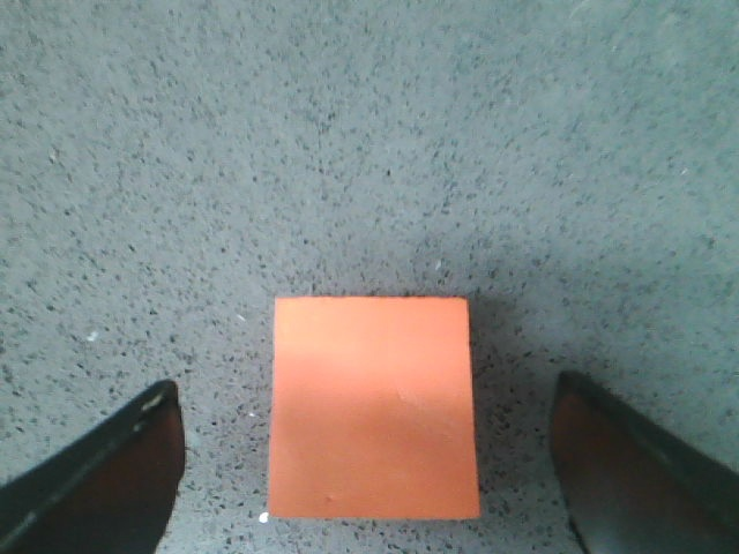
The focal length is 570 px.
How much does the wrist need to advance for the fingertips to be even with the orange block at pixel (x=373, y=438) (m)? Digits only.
0.037
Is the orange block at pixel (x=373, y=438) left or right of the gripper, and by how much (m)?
0.001 left
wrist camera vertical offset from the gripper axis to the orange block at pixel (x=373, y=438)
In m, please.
0.033 down
